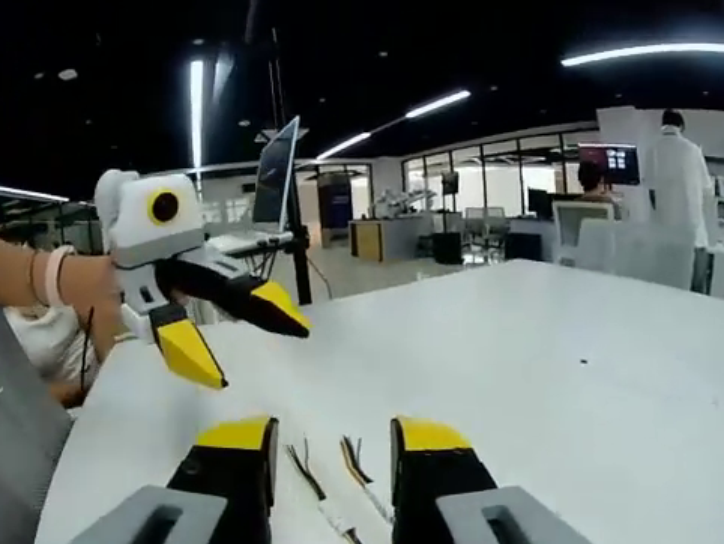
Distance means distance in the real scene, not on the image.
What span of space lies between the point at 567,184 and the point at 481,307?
530.6 cm

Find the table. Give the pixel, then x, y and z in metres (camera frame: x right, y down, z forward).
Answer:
(556, 367), at (0.250, 0.116, 0.338)

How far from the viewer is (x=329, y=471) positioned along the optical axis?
0.22m

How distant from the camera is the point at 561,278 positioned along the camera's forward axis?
762mm

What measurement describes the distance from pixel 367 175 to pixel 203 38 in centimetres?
370.7

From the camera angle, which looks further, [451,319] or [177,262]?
[451,319]

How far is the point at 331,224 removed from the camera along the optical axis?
5374mm

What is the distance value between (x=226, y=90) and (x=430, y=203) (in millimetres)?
3709

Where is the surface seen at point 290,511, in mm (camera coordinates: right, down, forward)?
(-45, 167, 173)

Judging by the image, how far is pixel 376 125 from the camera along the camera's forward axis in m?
4.95

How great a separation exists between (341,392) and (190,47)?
3.15 meters

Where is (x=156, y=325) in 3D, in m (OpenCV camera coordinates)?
(-0.133, 0.035, 0.176)

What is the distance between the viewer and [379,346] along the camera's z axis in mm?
453

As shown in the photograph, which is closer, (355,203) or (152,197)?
(152,197)

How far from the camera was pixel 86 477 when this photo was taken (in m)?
0.16

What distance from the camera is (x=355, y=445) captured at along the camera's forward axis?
0.810ft

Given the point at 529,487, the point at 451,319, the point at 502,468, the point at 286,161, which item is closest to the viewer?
the point at 529,487

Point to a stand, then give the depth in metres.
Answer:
(301, 268), 0.826 metres

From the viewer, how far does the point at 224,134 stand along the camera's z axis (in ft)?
15.37

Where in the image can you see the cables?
(338, 511)
